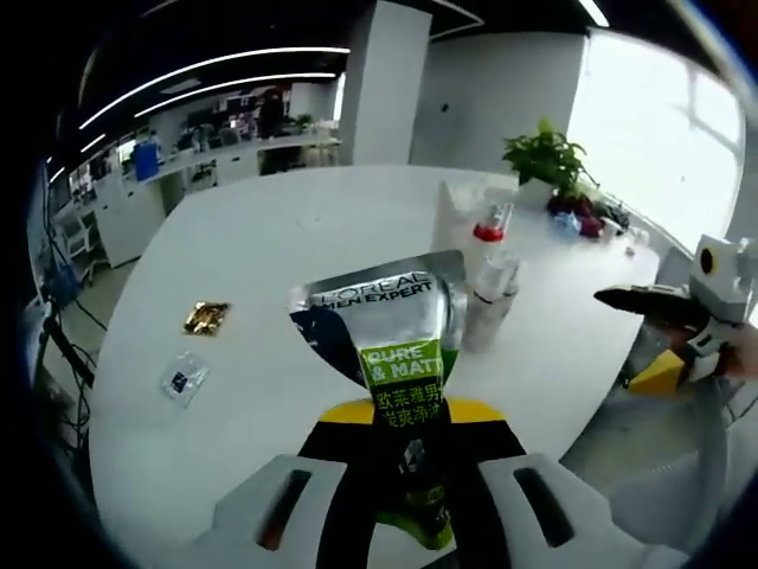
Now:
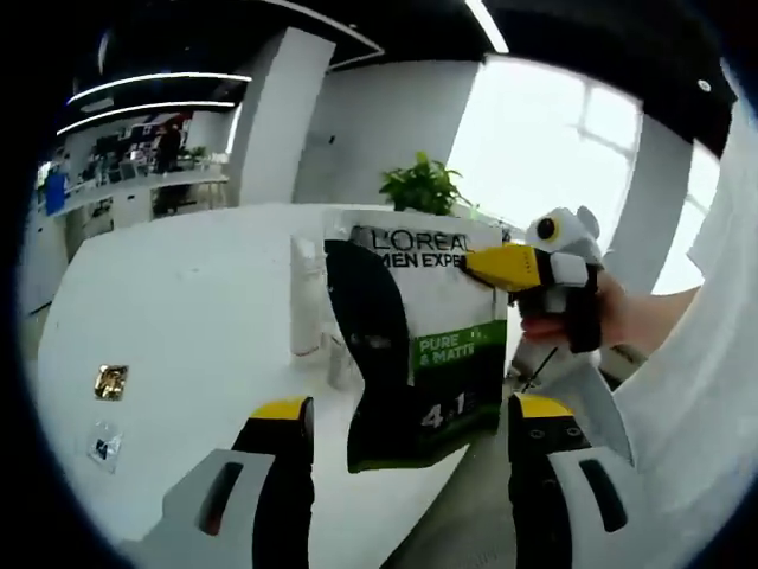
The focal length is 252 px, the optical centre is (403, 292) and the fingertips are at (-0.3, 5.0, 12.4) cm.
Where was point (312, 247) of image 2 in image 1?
[467, 193]
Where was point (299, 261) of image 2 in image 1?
[447, 206]
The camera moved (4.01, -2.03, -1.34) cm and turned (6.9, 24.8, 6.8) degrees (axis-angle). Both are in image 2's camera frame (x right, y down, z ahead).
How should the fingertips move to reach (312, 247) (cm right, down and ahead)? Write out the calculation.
Same point in image 1: (467, 193)
Lens distortion: too large to triangulate
Depth: about 23.9 cm
Right of the camera: about -9.2 cm
Down from the camera: about -4.5 cm
Offset = (right, down, depth) - fingertips = (-9.2, -4.5, 23.9) - (-0.3, 5.0, 12.4) = (-8.9, -9.5, 11.5) cm
Between the fingers? no
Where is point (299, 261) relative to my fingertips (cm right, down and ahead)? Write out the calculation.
Same point in image 1: (447, 206)
Lens distortion: too large to triangulate
Depth: about 23.5 cm
Right of the camera: about -10.5 cm
Down from the camera: about -3.1 cm
Offset = (right, down, depth) - fingertips = (-10.5, -3.1, 23.5) - (-0.3, 5.0, 12.4) = (-10.2, -8.1, 11.1) cm
Between the fingers? no
